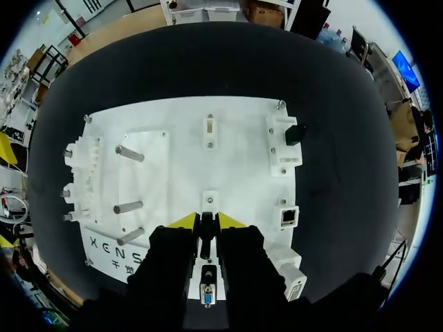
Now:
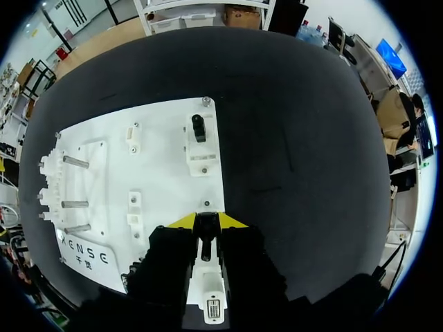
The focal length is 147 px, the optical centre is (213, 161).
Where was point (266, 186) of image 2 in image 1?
[323, 187]
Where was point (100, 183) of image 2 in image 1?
[160, 180]
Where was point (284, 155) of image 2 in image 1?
[334, 161]
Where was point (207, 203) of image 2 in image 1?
[284, 201]
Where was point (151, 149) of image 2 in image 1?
[230, 146]
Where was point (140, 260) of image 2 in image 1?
[210, 262]
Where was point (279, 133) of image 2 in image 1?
[332, 142]
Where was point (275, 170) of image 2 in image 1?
[328, 174]
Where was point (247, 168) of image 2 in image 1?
[311, 171]
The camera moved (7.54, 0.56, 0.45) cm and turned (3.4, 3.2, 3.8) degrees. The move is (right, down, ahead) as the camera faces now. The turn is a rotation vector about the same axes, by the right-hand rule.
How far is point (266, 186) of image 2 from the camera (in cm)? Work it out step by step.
Same point in image 1: (323, 187)
Lens distortion: too large to triangulate
Estimated depth ~ 14.6 cm
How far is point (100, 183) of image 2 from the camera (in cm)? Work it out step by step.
Same point in image 1: (160, 180)
Lens distortion: too large to triangulate
Estimated depth ~ 13.7 cm
